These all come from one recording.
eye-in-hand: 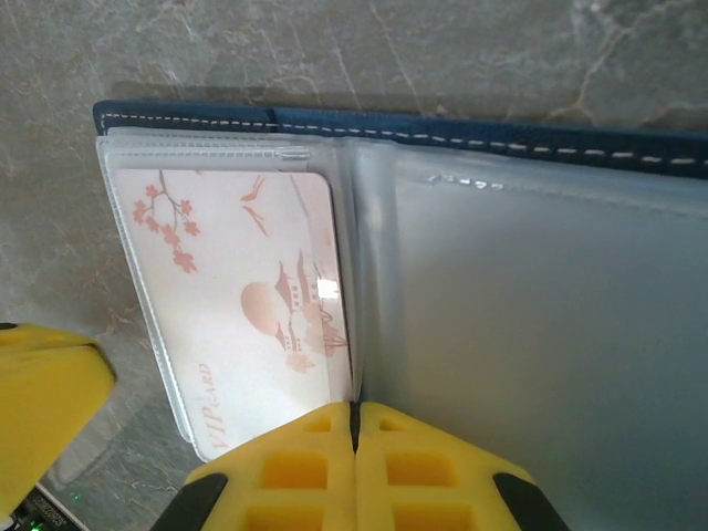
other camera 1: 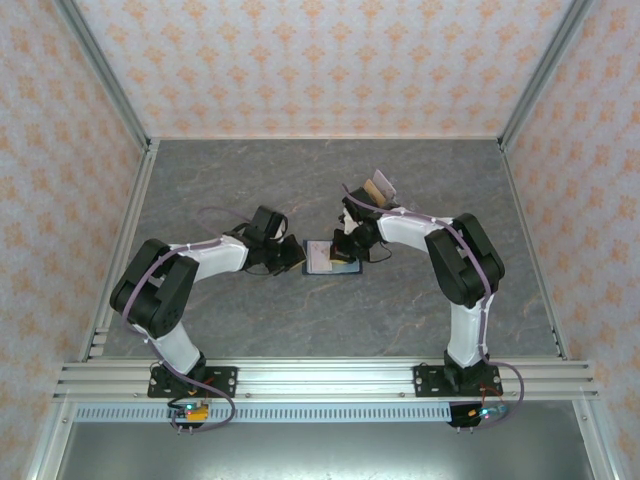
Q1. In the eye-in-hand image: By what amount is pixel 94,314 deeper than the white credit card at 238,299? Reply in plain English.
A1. 73 millimeters more distance.

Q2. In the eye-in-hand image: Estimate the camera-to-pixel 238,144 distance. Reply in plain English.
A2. Approximately 85 millimeters.

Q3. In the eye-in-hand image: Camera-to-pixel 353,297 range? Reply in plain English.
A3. 85 millimeters or so.

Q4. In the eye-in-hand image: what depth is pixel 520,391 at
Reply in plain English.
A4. About 77 millimeters from the camera.

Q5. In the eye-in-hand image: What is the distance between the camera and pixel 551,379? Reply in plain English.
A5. Close to 73 millimeters.

